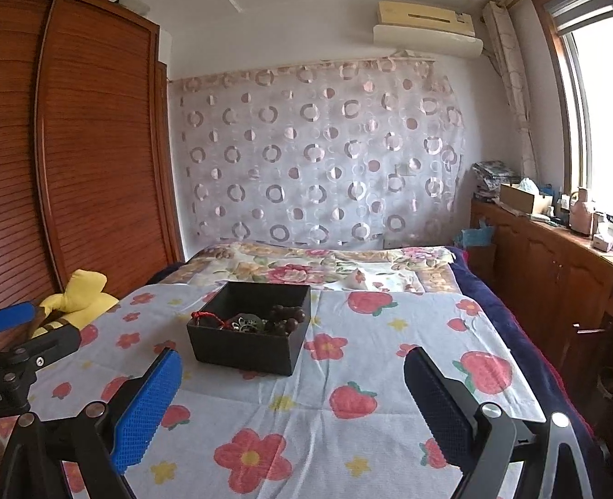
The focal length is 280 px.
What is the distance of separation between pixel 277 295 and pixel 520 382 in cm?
35.5

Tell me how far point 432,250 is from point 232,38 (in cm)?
225.8

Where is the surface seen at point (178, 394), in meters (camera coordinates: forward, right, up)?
(0.262, -0.144, -0.161)

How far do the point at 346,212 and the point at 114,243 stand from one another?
5.455ft

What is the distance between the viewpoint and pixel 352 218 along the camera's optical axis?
2.202 meters

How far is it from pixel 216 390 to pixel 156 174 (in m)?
1.316

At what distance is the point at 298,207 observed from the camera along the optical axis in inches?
87.52

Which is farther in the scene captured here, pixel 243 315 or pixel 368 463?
pixel 243 315

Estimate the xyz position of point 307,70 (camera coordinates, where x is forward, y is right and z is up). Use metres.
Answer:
(1.880, 0.021, 1.404)

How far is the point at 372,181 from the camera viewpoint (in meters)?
2.094

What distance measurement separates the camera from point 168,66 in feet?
6.386

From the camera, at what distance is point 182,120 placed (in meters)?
2.085

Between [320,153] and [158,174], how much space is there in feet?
4.022

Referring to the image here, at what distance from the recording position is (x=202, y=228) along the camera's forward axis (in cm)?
236.5

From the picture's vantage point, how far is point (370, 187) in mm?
2111

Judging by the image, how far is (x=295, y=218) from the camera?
2.252 m

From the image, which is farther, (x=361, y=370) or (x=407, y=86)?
(x=407, y=86)

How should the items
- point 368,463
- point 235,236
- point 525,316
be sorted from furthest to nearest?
point 235,236, point 525,316, point 368,463

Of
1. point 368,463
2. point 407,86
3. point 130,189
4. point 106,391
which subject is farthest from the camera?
point 407,86

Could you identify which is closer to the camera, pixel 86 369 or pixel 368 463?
pixel 368 463

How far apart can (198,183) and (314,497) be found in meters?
2.419

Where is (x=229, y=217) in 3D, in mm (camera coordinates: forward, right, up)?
(2314, -651, 273)

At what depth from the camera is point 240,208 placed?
2.279 meters
